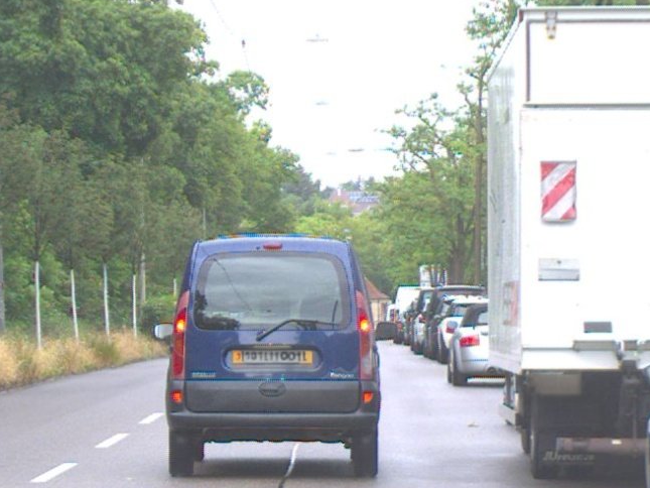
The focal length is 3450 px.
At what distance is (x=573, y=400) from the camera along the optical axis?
943 inches

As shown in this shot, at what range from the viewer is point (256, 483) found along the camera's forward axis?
82.7ft

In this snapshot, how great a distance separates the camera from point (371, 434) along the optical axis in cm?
2550

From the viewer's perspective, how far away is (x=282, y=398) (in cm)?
2523

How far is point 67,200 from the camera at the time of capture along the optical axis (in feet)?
226
